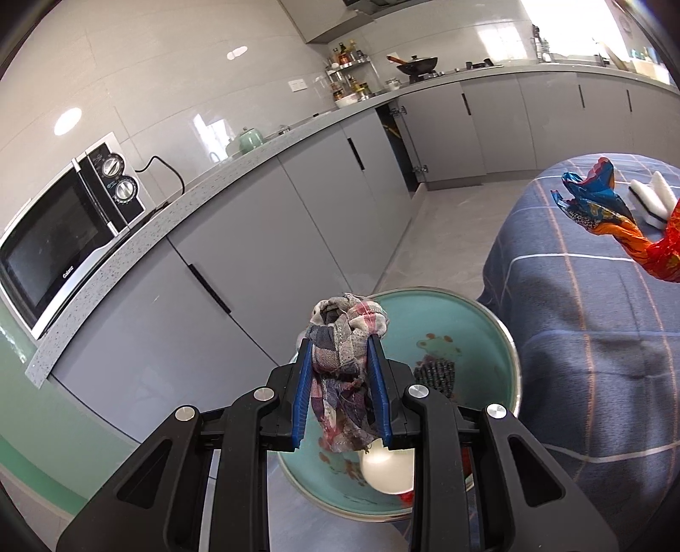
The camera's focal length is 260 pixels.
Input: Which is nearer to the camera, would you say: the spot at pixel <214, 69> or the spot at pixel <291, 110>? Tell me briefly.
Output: The spot at pixel <214, 69>, it seems.
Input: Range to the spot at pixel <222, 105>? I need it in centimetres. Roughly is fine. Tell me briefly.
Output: Around 105 cm.
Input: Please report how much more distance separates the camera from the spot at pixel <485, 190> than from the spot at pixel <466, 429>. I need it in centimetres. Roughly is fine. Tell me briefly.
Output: Just about 141 cm.
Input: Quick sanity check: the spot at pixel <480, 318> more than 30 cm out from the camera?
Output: No.
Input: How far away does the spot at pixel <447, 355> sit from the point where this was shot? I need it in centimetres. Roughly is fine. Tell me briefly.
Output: About 29 cm.
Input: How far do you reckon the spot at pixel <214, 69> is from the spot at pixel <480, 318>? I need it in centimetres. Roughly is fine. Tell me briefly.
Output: Around 160 cm, point to point.
